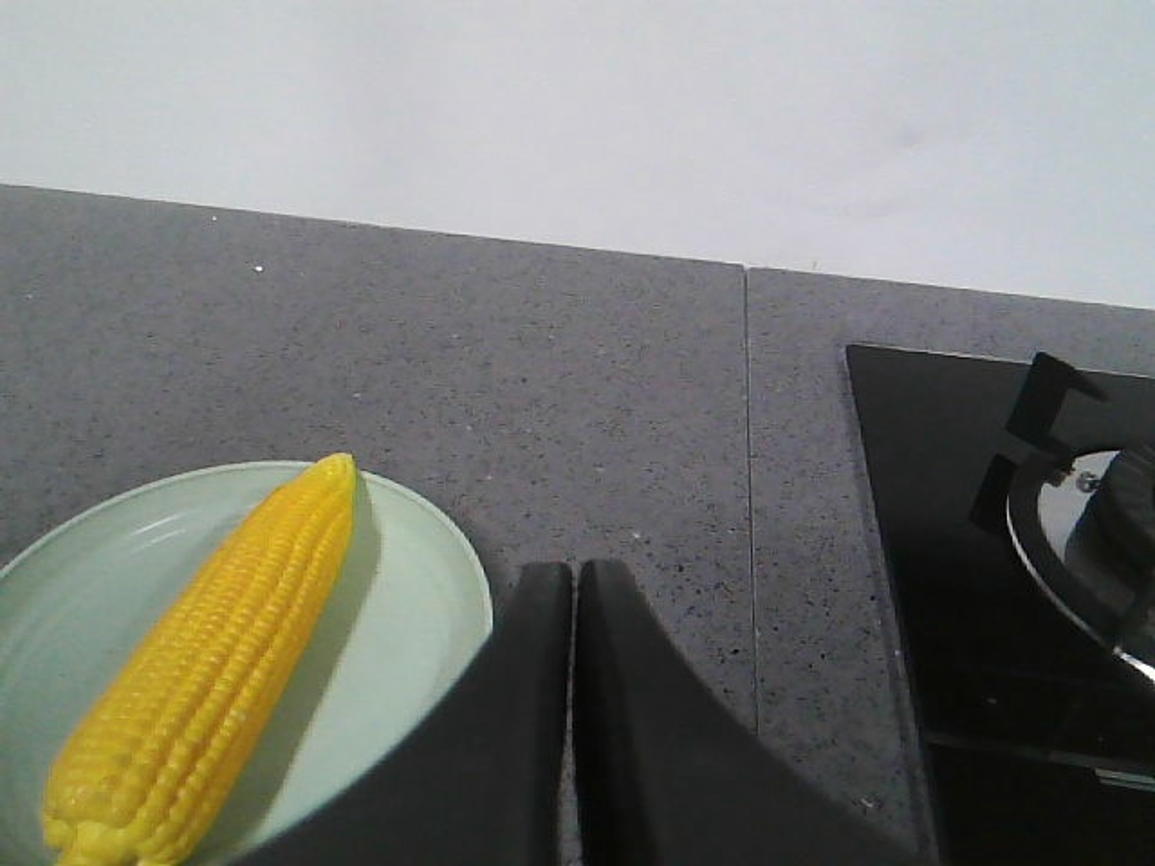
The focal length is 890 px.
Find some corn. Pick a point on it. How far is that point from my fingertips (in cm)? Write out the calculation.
Where the fingertips would meet: at (576, 629), depth ≈ 12.0 cm
Corn: at (147, 771), depth ≈ 26.1 cm
Forward = object depth - fingertip depth = 26.1 - 12.0 = 14.1 cm
Right of the fingertips ≈ -12.3 cm
Down from the fingertips ≈ 7.5 cm
Distance = √(forward² + right² + down²) = √(14.1² + (-12.3)² + 7.5²) = 20.2 cm
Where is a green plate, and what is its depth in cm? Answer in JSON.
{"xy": [406, 617], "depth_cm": 36.3}
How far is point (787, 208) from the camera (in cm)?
62.9
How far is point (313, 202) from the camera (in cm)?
68.4
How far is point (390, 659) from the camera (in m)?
0.35
